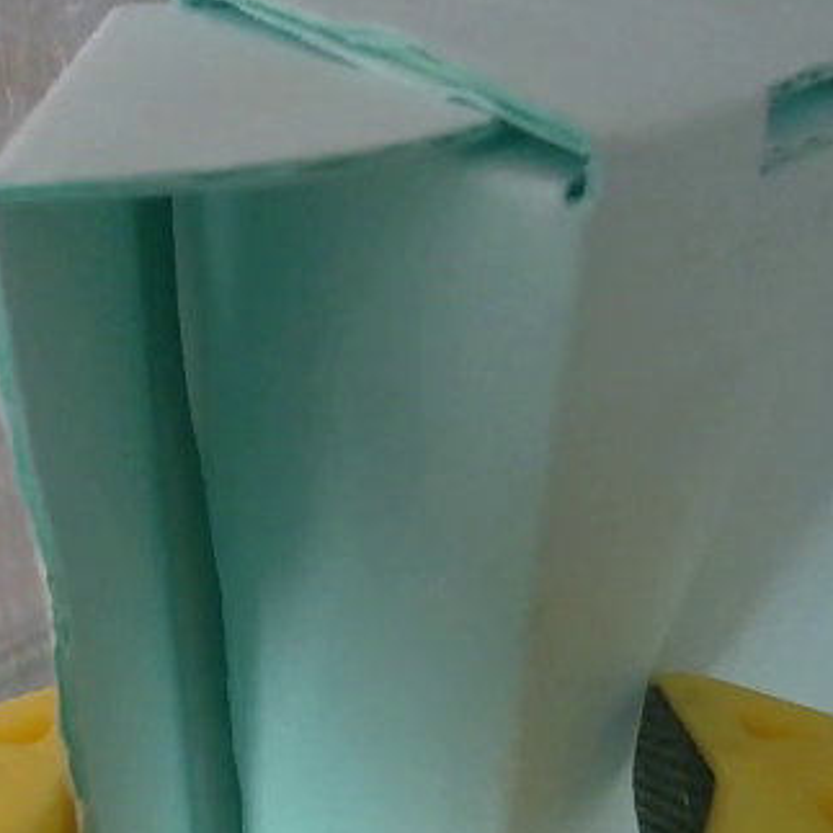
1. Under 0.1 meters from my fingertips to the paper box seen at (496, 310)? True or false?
True
